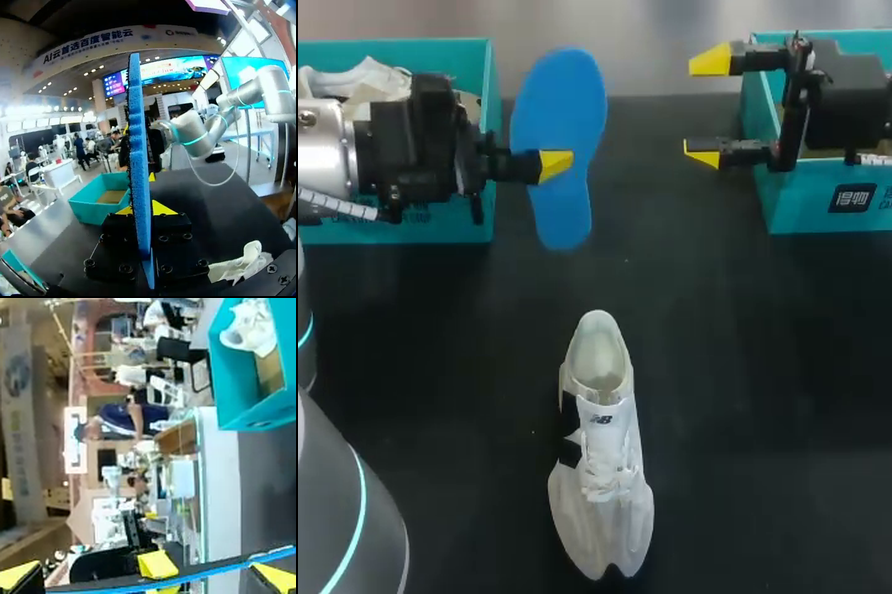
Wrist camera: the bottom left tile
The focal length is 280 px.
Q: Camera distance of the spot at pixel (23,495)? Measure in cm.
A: 659.6 cm.
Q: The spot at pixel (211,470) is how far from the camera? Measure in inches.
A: 55.5 in.
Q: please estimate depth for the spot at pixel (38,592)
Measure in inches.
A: 3.9 in.
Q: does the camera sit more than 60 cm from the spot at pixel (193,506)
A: Yes.
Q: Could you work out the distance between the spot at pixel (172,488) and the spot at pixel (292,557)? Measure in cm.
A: 97.4 cm.
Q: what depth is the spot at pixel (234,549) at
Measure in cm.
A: 134.8 cm.
